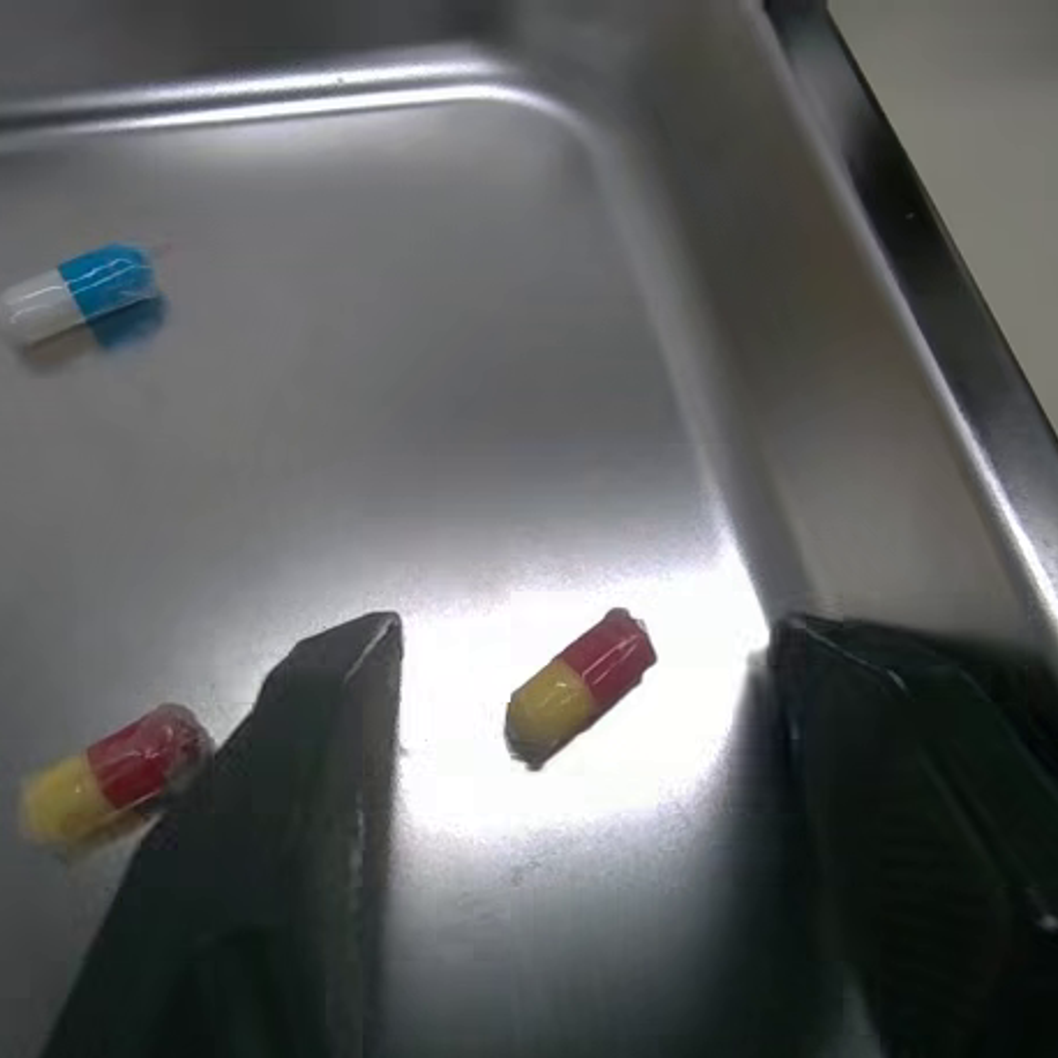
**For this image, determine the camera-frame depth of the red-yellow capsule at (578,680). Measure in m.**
0.099 meters.

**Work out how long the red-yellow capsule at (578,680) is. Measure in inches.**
0.8 inches.

